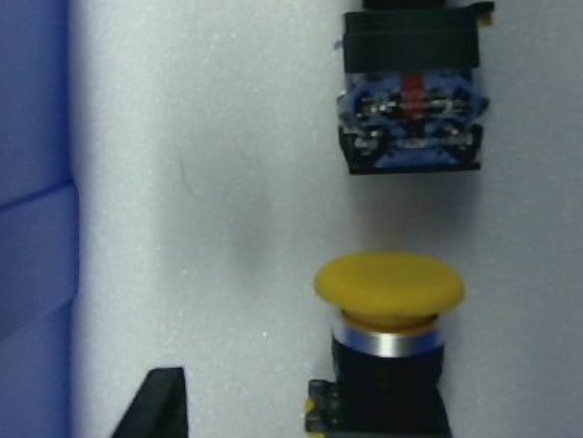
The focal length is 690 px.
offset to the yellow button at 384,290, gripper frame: Left 4 mm, up 15 mm, forward 18 mm.
